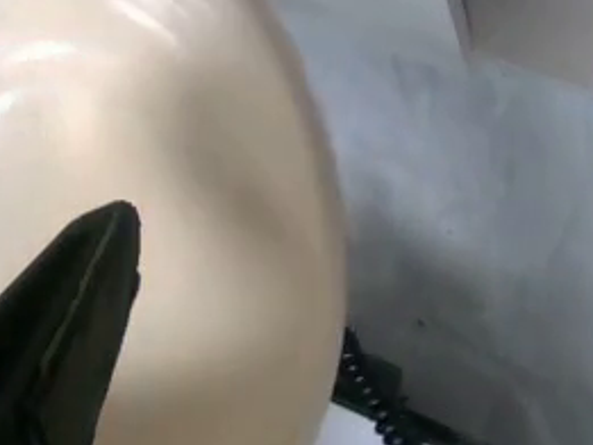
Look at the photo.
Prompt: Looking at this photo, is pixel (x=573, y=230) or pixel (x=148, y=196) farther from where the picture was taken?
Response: pixel (x=573, y=230)

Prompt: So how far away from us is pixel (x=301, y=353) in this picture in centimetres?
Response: approx. 16.4 centimetres

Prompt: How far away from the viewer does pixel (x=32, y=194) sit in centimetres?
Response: approx. 17.7 centimetres

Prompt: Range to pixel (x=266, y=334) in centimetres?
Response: approx. 17.0 centimetres

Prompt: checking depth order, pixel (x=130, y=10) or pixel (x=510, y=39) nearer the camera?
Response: pixel (x=130, y=10)

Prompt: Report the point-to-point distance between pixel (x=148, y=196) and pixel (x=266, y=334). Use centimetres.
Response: approx. 4.5 centimetres

